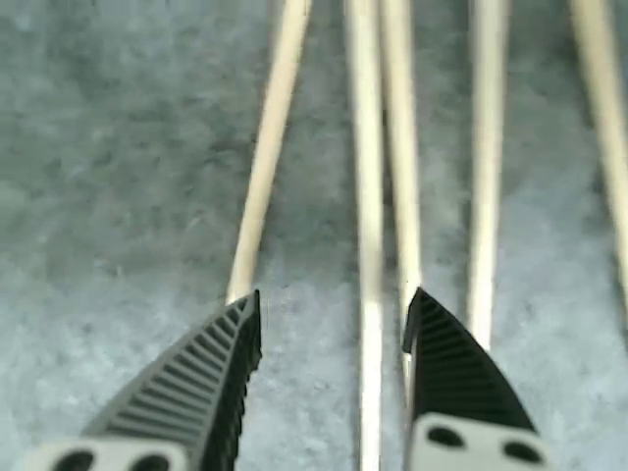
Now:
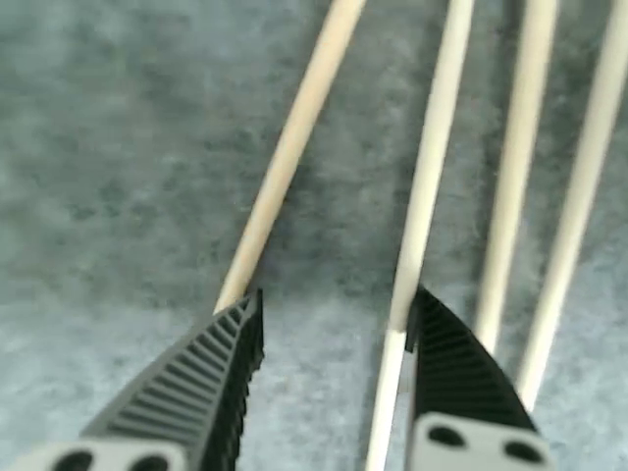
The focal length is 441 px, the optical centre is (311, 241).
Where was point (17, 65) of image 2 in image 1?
out of view
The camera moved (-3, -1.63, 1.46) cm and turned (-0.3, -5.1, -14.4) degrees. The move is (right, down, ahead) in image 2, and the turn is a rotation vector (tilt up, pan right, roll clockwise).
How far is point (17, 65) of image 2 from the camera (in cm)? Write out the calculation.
In image 1: out of view, so can't triangulate
Depth by eye ≈ 12.7 cm
